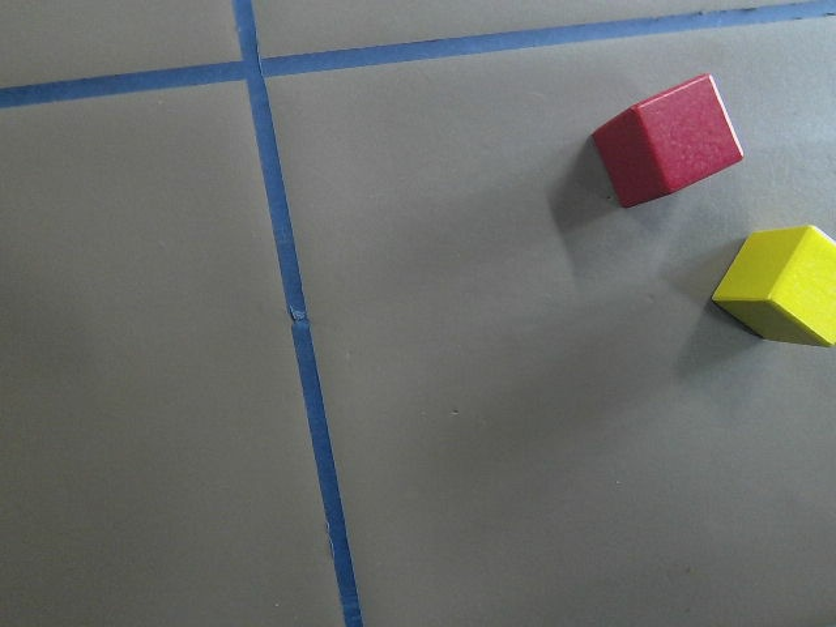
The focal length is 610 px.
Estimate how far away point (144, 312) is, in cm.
31.6
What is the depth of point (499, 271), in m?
0.346
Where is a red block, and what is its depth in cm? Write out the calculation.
Position in the image: (674, 137)
Edges: (648, 98), (686, 185)
Size in the image = √((686 − 648)² + (185 − 98)²) = 95 px
Real size ≈ 4.8 cm
Distance from the camera = focal length × real size / size in the image = 610 × 4.8 / 95 = 30.8 cm
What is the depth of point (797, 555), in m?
0.383
